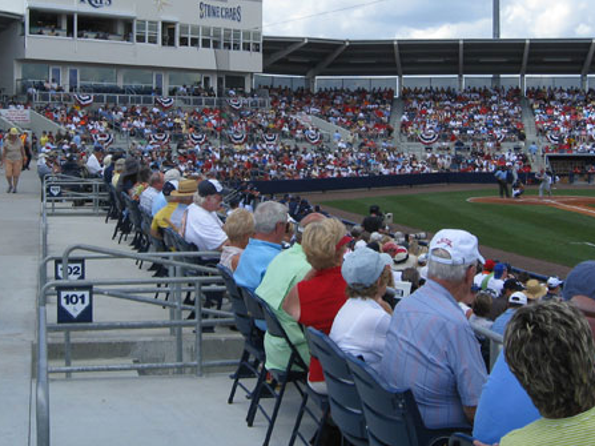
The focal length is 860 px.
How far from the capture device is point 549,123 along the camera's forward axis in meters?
57.0

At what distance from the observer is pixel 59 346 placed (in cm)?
795

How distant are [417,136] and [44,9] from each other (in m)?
24.1

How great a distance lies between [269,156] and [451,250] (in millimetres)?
40170

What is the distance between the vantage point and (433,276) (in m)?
4.20

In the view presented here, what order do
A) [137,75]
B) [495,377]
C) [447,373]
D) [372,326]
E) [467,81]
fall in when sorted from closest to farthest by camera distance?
1. [495,377]
2. [447,373]
3. [372,326]
4. [137,75]
5. [467,81]

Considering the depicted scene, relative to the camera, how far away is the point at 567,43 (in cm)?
5956

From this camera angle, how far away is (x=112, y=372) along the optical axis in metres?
7.90

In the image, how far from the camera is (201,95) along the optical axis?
175ft

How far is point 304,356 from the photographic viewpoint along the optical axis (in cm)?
553

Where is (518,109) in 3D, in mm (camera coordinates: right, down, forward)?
(15396, -7888, 59922)

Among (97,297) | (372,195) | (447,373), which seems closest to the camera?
(447,373)

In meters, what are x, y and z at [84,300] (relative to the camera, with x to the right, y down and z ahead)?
(-1.72, 0.62, 6.98)

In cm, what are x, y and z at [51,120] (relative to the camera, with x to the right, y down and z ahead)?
(-1212, -504, 4213)

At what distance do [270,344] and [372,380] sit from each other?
1991 millimetres

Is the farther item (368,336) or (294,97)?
(294,97)

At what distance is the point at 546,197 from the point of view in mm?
39041

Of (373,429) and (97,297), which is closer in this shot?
(373,429)

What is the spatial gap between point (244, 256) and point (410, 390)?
2.98m

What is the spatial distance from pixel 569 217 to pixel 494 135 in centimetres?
2559

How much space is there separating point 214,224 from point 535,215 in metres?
24.0

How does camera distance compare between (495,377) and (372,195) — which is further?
(372,195)

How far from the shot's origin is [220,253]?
8.39 metres
